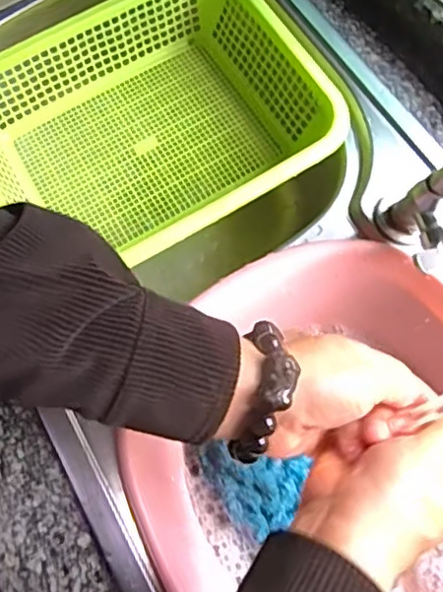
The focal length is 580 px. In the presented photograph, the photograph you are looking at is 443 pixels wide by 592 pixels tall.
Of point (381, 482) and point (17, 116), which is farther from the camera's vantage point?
point (17, 116)

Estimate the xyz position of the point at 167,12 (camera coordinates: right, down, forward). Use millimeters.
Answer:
(-57, -309, 584)

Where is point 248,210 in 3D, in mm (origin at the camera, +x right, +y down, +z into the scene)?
(30, -104, 682)

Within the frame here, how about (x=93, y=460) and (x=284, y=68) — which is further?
(x=284, y=68)

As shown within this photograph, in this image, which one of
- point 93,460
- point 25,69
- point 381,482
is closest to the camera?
point 381,482

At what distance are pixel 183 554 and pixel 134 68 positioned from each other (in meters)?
0.47

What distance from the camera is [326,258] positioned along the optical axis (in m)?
0.49

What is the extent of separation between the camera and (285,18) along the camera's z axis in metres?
0.54

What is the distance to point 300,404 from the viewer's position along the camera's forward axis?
13.43 inches

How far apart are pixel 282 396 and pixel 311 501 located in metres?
0.07

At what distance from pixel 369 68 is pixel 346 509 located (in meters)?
0.39

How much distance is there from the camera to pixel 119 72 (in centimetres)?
61.5

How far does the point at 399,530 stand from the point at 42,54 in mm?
495

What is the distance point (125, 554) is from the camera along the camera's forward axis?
44.2cm

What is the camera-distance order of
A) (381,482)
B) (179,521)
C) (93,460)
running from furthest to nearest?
(179,521) > (93,460) > (381,482)

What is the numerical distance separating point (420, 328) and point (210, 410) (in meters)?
0.24

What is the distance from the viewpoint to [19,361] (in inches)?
11.61

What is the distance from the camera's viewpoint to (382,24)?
0.55 metres

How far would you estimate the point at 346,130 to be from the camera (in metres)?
0.54

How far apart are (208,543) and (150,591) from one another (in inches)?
3.23

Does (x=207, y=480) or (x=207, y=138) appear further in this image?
(x=207, y=138)

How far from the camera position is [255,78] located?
616 mm

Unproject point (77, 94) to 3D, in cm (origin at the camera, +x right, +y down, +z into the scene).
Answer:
(-16.2, -22.8, 61.0)
